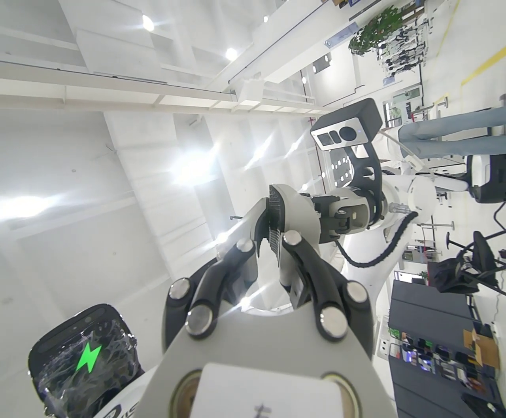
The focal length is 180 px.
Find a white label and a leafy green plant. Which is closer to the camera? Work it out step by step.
White label: pixel (229, 391), depth ≈ 4.6 cm
Leafy green plant: pixel (387, 22), depth ≈ 390.0 cm
Compare the depths: 4.6 < 390.0
Answer: white label
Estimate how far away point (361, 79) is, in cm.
583.0
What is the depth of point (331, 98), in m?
6.601
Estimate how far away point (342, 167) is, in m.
7.046
